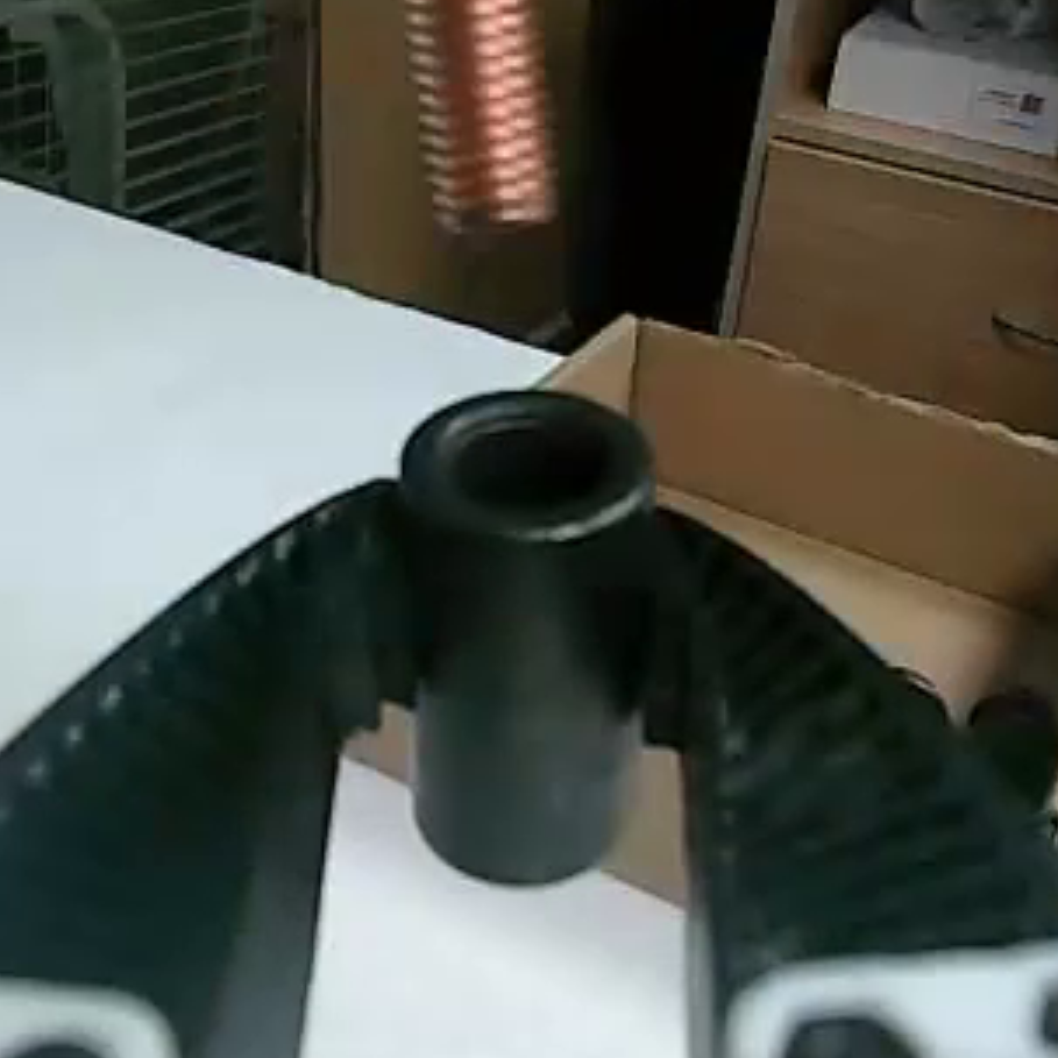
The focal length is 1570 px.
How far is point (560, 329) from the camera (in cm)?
176.5
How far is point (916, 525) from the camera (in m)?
0.430
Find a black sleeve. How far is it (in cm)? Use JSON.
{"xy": [525, 675], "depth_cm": 12.6}
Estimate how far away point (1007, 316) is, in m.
1.210
